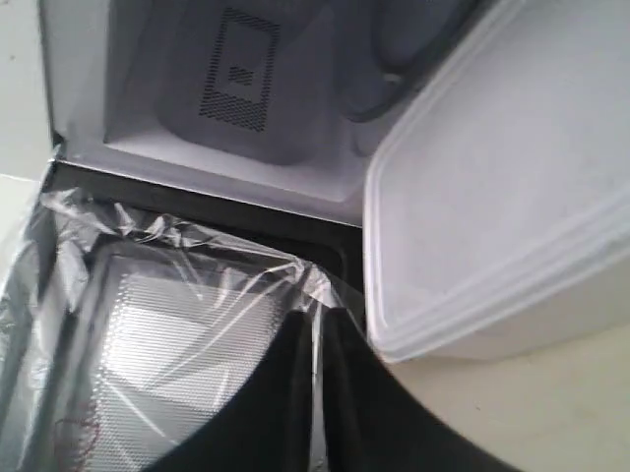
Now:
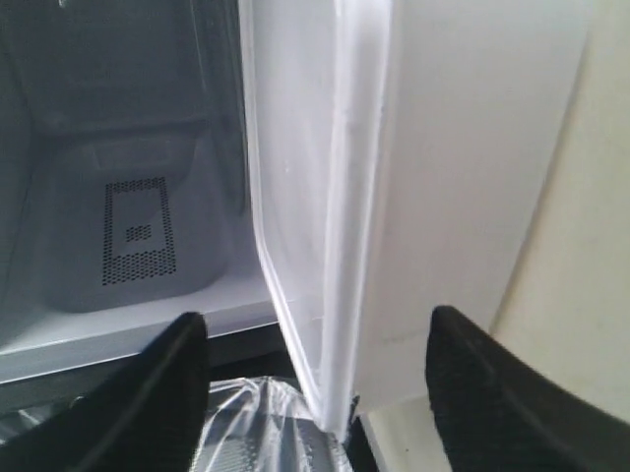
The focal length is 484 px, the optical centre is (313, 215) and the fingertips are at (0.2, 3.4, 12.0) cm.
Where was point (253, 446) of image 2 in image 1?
[279, 307]
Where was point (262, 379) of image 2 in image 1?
[308, 262]
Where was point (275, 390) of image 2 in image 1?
[314, 276]
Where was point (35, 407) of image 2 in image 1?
[131, 208]
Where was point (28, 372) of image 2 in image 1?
[132, 172]
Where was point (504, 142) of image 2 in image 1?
out of view
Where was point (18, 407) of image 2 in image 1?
[116, 200]
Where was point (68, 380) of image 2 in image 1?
[163, 195]
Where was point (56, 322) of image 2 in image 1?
[165, 138]
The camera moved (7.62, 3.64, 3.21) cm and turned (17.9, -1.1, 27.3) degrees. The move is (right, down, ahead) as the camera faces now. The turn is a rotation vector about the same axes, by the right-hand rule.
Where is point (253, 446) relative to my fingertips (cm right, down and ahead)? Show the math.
Same point in image 1: (279, 307)
Lens distortion: small
Without the rotation = (279, 307) rotated by (-17.9, 1.1, -27.3) degrees = (375, 477)
Shift in x = 375 - 253 = 122 px
Pixels from centre = 375 - 313 = 62 px
Depth = (focal length · move right - pixels from centre · move ahead) / shift = (484 · 7.62 - 62 · 3.21) / 122 = (3688.08 - 199.02) / 122 = 3489.06 / 122 = 28.6 cm
Right of the camera = (x - centre x) · depth / focal length = (253 - 313) · 28.6 / 484 = -3.5 cm
Down from the camera = (y - centre y) · depth / focal length = (446 - 215) · 28.6 / 484 = 13.7 cm
Offset = (right, down, depth) - fingertips = (-3.5, 13.7, 28.6) - (0.2, 3.4, 12.0) = (-3.7, 10.3, 16.6) cm
Between the fingers? no
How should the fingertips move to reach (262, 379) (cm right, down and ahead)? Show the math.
Same point in image 1: (308, 262)
Lens distortion: small
Without the rotation = (308, 262) rotated by (-17.9, 1.1, -27.3) degrees = (379, 413)
Shift in x = 379 - 262 = 117 px
Pixels from centre = 379 - 313 = 66 px
Depth = (focal length · move right - pixels from centre · move ahead) / shift = (484 · 7.62 - 66 · 3.21) / 117 = (3688.08 - 211.86) / 117 = 3476.22 / 117 = 29.7 cm
Right of the camera = (x - centre x) · depth / focal length = (262 - 313) · 29.7 / 484 = -3.1 cm
Down from the camera = (y - centre y) · depth / focal length = (379 - 215) · 29.7 / 484 = 10.1 cm
Offset = (right, down, depth) - fingertips = (-3.1, 10.1, 29.7) - (0.2, 3.4, 12.0) = (-3.3, 6.7, 17.7) cm
Between the fingers? no
